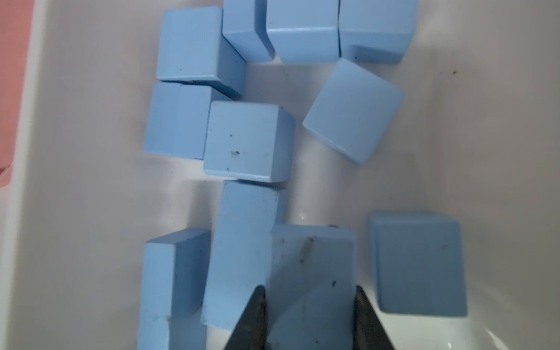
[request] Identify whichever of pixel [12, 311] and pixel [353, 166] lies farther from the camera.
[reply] pixel [353, 166]
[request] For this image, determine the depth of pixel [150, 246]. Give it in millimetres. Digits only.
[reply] 121
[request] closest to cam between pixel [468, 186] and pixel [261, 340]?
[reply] pixel [261, 340]
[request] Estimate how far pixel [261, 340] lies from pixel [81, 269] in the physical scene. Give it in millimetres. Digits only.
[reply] 73
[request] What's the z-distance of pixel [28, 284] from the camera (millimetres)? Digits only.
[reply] 96
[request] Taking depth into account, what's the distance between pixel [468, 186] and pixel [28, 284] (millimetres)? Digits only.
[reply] 168
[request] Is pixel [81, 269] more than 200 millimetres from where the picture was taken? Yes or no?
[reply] no
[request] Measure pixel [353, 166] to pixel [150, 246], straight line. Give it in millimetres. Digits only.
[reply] 95
